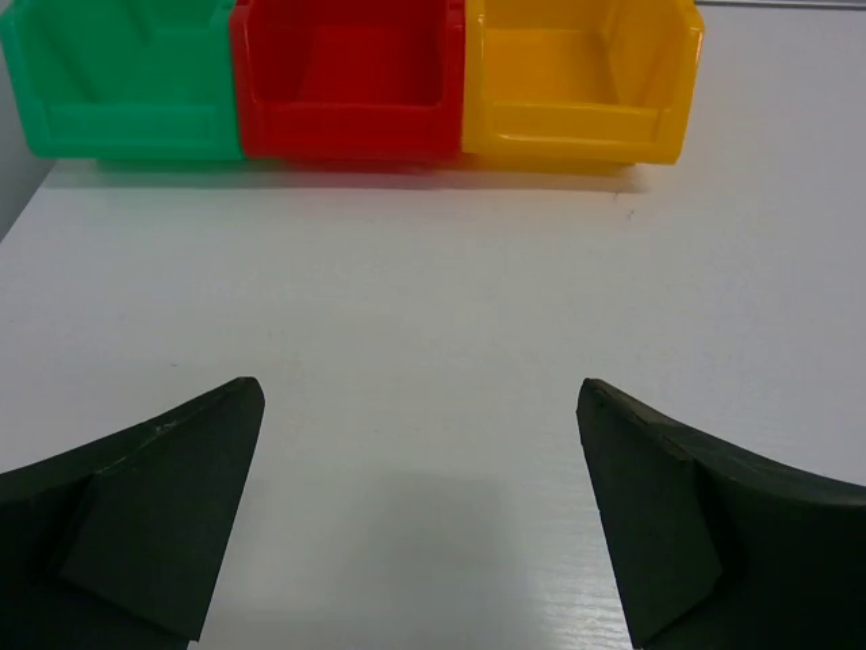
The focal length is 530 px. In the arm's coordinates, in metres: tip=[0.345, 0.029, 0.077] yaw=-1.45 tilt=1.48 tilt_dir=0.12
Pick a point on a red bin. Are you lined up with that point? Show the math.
Red bin: at (344, 80)
Where the gripper would land, going straight down: (426, 484)
Offset right in the picture ~ -0.057 m
Offset up in the picture ~ 0.274 m
Picture right, in the arm's axes = (cos(yaw), sin(yaw)) = (cos(-1.45), sin(-1.45)) = (0.121, -0.993)
Picture up, in the arm's axes = (-sin(yaw), cos(yaw)) = (0.993, 0.121)
Move = offset right * picture right + offset up * picture up = -0.057 * (0.121, -0.993) + 0.274 * (0.993, 0.121) = (0.265, 0.090) m
Goal = tip + move = (0.345, 0.029) + (0.265, 0.090) = (0.610, 0.119) m
Distance to move = sqrt(0.265**2 + 0.090**2) = 0.280 m
Lined up (within 0.02 m)? 0.280 >= 0.02, so no
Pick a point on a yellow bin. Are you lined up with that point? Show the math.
Yellow bin: at (587, 80)
Where the gripper would land, going straight down: (426, 484)
Offset right in the picture ~ 0.105 m
Offset up in the picture ~ 0.263 m
Picture right, in the arm's axes = (cos(yaw), sin(yaw)) = (cos(-1.45), sin(-1.45)) = (0.121, -0.993)
Picture up, in the arm's axes = (-sin(yaw), cos(yaw)) = (0.993, 0.121)
Move = offset right * picture right + offset up * picture up = 0.105 * (0.121, -0.993) + 0.263 * (0.993, 0.121) = (0.274, -0.072) m
Goal = tip + move = (0.345, 0.029) + (0.274, -0.072) = (0.619, -0.043) m
Distance to move = sqrt(0.274**2 + (-0.072)**2) = 0.283 m
Lined up (within 0.02 m)? 0.283 >= 0.02, so no
